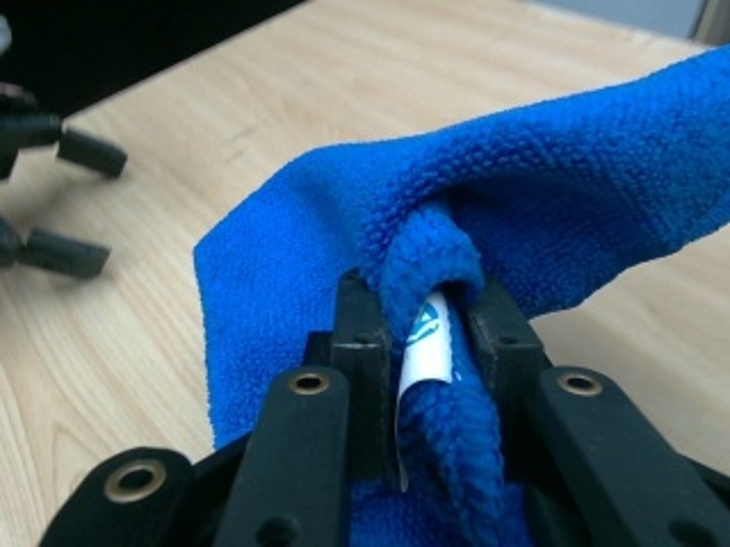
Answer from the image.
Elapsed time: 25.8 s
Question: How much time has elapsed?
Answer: The elapsed time is 25.8 seconds.

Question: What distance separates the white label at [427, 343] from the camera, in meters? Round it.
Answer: approx. 0.08 m

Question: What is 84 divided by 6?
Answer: 14

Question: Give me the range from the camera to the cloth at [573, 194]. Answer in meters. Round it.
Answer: approx. 0.09 m

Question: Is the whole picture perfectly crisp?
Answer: No, the image is somewhat soft, and the background is blurry.

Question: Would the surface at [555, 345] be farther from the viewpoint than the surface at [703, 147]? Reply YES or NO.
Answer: YES

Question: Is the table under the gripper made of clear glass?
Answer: No, the table has a light wood-grain surface.

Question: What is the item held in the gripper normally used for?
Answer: Wiping and cleaning surfaces

